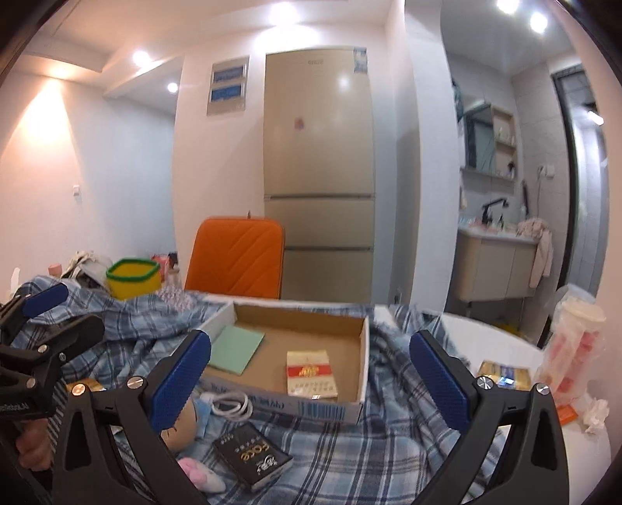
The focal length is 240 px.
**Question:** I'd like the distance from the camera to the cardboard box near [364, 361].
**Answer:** 27.4 cm.

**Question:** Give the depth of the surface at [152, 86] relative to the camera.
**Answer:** 169.8 cm.

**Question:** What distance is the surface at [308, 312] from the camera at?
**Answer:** 39.1 cm.

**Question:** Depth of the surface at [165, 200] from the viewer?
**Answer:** 293.2 cm.

